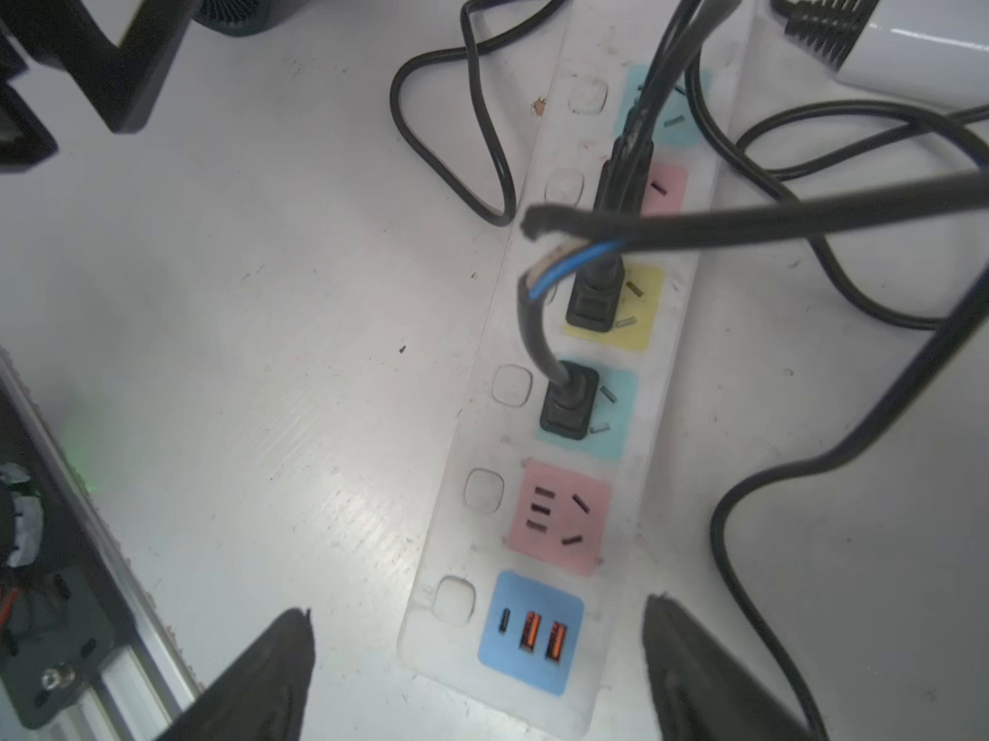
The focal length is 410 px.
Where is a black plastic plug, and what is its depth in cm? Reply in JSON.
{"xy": [567, 410], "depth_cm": 16.5}
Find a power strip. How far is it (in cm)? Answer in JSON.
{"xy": [509, 615], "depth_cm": 16.4}
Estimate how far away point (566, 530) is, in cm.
16.5
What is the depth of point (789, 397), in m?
0.18
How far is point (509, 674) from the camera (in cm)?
16.1
